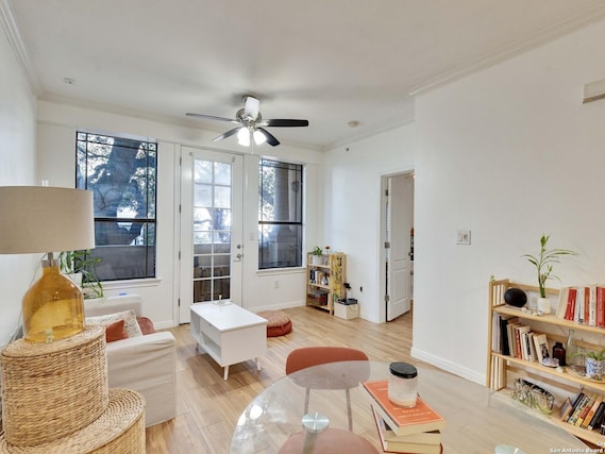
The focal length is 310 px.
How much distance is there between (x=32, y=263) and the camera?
10.4ft

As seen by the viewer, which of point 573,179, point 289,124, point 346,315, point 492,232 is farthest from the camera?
point 346,315

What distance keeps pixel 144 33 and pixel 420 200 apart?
2768 millimetres

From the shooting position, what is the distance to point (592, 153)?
2077 millimetres

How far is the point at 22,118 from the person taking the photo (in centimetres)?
268

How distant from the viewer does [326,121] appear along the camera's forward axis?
4.18 meters

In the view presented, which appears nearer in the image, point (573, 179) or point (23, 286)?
point (573, 179)

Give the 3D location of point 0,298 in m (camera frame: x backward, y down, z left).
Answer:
(-2.00, 0.46, 1.95)

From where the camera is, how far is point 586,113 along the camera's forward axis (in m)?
2.11

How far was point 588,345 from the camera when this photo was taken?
2.05 metres

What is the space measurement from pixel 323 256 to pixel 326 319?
1056 millimetres

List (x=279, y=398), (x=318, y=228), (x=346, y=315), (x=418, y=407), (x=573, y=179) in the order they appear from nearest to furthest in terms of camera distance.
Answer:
(x=418, y=407) < (x=279, y=398) < (x=573, y=179) < (x=346, y=315) < (x=318, y=228)

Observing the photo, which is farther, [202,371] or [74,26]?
[202,371]

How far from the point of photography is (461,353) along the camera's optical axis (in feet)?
9.14

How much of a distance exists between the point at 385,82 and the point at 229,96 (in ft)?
5.33

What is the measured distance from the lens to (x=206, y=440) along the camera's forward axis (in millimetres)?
1960

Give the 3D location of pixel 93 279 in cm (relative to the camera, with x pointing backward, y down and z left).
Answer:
(-367, 61, 247)

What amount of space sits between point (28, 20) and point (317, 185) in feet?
13.4

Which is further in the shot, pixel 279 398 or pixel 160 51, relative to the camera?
pixel 160 51

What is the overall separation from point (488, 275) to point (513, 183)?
2.54 feet

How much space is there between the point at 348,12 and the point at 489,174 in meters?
1.69

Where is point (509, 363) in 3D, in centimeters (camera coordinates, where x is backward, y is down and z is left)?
(-247, 107, -164)

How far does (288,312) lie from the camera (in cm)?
501
